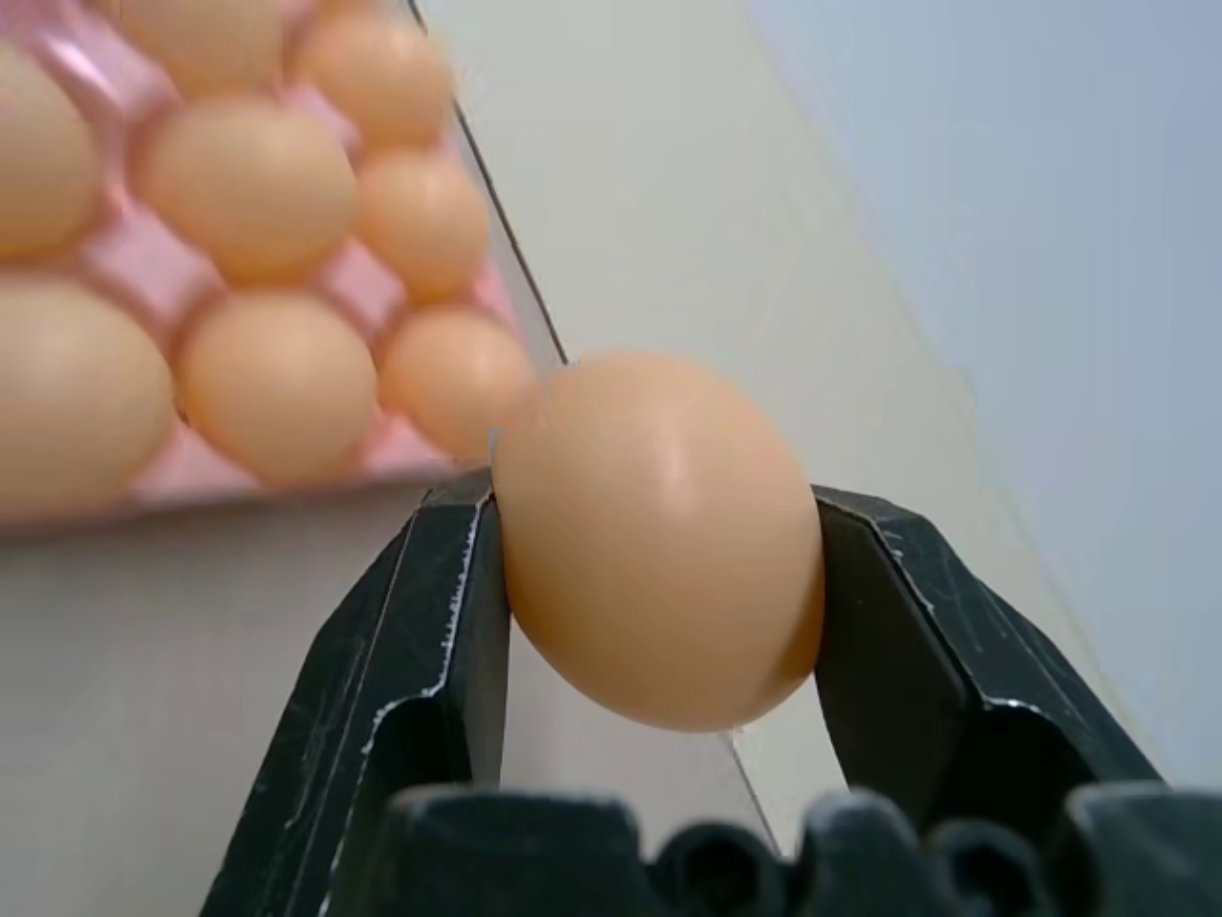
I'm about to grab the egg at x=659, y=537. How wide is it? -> 3.6 centimetres
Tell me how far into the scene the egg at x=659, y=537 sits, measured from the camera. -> 7.9 centimetres
